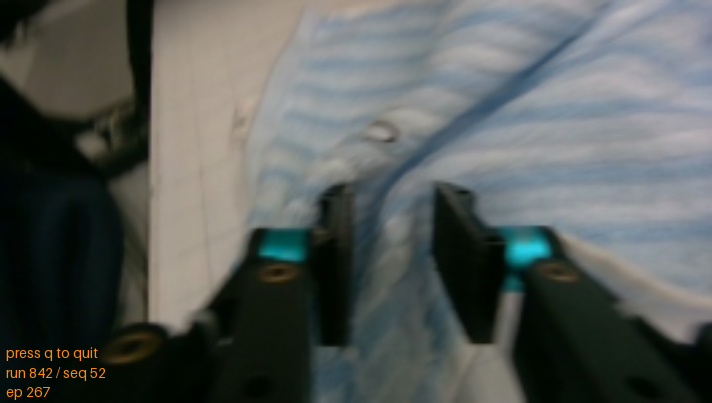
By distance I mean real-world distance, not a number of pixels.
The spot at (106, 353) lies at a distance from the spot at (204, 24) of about 28 centimetres.
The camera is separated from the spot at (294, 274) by 7 centimetres.
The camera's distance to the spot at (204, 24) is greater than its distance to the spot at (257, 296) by 21 centimetres.
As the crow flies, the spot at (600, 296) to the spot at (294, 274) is 6 centimetres.
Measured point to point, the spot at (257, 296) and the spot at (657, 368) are 6 centimetres apart.
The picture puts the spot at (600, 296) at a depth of 6 centimetres.
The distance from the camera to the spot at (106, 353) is 5 centimetres.
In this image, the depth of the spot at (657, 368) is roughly 5 centimetres.
